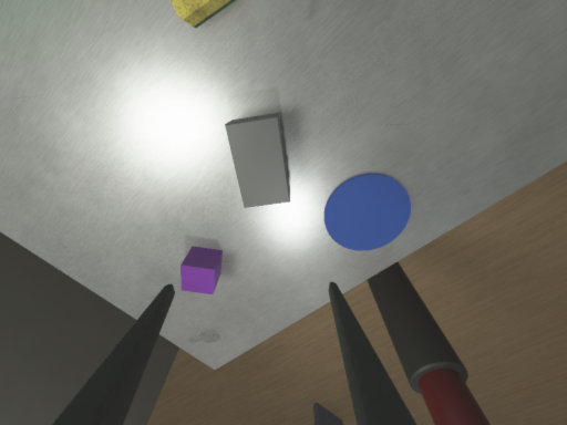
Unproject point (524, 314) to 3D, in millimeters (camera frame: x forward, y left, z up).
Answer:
(1185, -1129, -480)

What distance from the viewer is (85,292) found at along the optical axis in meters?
0.532

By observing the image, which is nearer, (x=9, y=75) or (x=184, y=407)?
(x=9, y=75)

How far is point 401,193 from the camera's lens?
28.1 cm

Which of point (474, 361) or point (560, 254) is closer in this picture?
point (560, 254)

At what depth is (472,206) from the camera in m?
0.291

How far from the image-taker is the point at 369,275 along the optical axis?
337 mm

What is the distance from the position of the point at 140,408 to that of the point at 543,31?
776mm

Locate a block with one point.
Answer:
(259,159)

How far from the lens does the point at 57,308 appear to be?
0.478m

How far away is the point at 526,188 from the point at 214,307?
3.748ft

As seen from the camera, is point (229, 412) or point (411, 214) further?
point (229, 412)

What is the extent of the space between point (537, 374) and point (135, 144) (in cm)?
212.6

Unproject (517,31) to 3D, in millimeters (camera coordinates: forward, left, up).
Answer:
(218, -202, 156)

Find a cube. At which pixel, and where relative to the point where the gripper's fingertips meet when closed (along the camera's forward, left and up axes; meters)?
(200, 270), offset (0.186, 0.082, -0.036)

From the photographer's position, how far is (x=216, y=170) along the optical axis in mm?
277

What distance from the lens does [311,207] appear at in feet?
0.966

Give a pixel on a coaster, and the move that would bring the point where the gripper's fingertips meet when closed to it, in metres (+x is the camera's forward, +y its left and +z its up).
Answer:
[367, 211], offset (0.188, -0.109, 0.032)

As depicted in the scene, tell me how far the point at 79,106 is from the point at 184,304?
0.272 meters

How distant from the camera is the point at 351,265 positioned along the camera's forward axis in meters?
0.330
